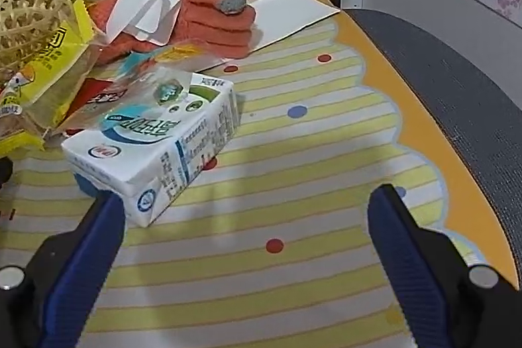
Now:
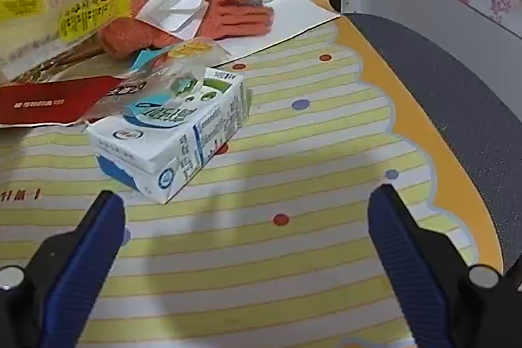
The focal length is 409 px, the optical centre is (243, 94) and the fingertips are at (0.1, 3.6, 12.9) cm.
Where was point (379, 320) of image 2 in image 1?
out of view
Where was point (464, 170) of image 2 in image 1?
[477, 185]
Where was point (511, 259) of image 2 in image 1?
out of view
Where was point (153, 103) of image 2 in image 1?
[134, 114]
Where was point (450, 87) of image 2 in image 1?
[460, 91]
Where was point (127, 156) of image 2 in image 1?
[103, 177]
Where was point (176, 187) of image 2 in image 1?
[159, 208]
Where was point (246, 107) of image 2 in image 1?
[237, 116]
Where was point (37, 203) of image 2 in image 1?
[14, 225]
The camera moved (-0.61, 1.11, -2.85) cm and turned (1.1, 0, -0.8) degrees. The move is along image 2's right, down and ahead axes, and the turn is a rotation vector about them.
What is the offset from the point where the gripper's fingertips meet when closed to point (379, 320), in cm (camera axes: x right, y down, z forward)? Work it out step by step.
Same point in image 1: out of view, so can't triangulate
Estimated depth ≈ 18.7 cm
Right of the camera ≈ 7.3 cm
Down from the camera ≈ 12.2 cm
From the fingertips = (right, down, depth) - fingertips = (7.3, 12.2, 18.7) - (0.1, 3.6, 12.9) = (7.2, 8.6, 5.8) cm
Would closing now pinch that exact spot? no
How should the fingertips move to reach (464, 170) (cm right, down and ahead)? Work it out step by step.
Same point in image 1: (477, 185)
Lens distortion: too large to triangulate
Estimated depth ≈ 24.2 cm
Right of the camera ≈ 14.8 cm
Down from the camera ≈ 5.1 cm
From the fingertips = (right, down, depth) - fingertips = (14.8, 5.1, 24.2) - (0.1, 3.6, 12.9) = (14.7, 1.5, 11.3) cm
Would closing now pinch that exact spot? no
